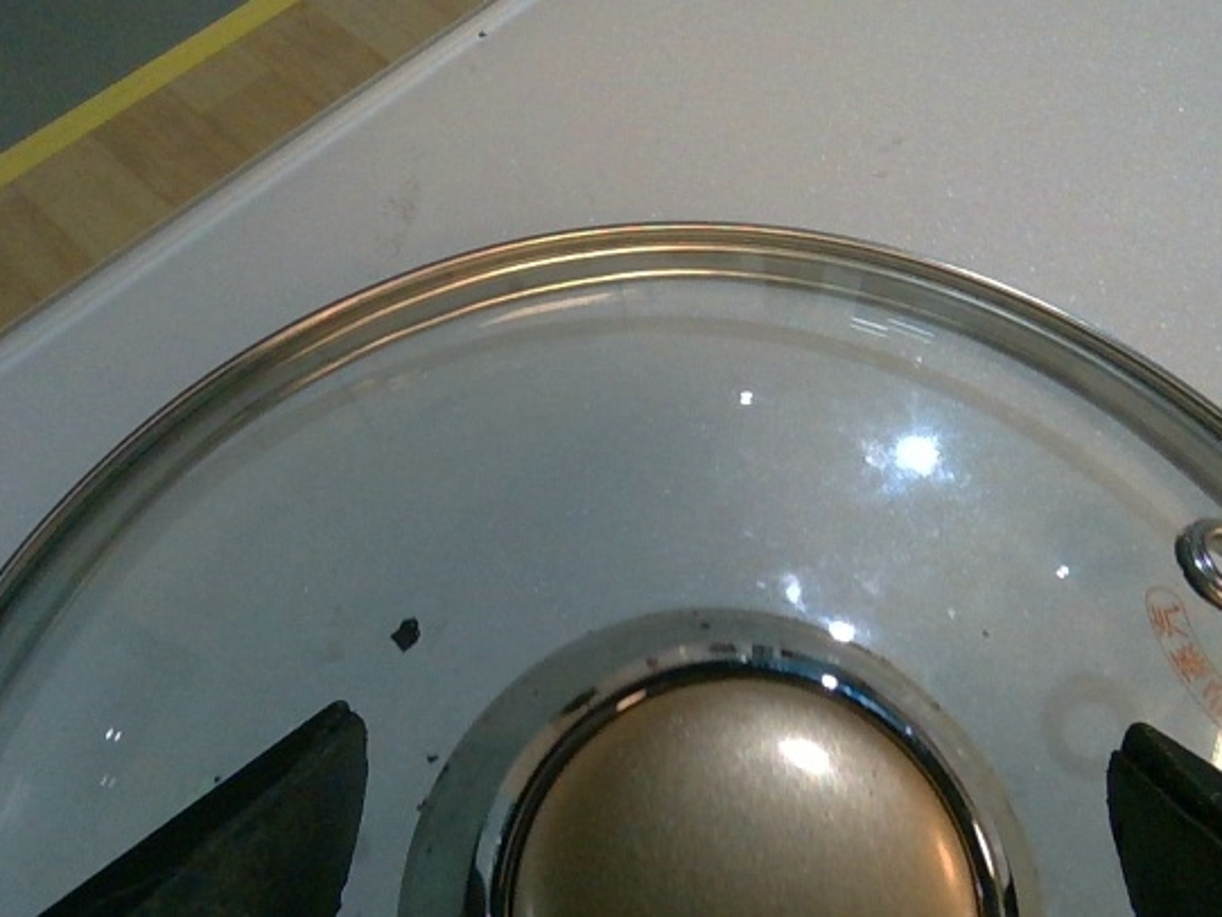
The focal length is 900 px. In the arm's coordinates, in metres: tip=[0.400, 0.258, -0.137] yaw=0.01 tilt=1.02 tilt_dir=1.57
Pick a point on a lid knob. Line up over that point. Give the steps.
Lid knob: at (755, 893)
Where the gripper would land: (728, 742)
Error right in the image ≈ 0.000 m
Error up in the image ≈ -0.019 m
Image right, in the arm's axes = (cos(yaw), sin(yaw)) = (cos(0.01), sin(0.01)) = (1.000, 0.010)
Image up, in the arm's axes = (-sin(yaw), cos(yaw)) = (-0.010, 1.000)
Move = error right * image right + error up * image up = 0.000 * (1.000, 0.010) + (-0.019) * (-0.010, 1.000) = (0.000, -0.019) m
Target = tip + move = (0.400, 0.258) + (0.000, -0.019) = (0.400, 0.239) m
Length of the move = sqrt(0.000^2 + (-0.019)^2) = 0.019 m
Lined up before the move (within 0.02 m)? 0.019 < 0.02, so yes
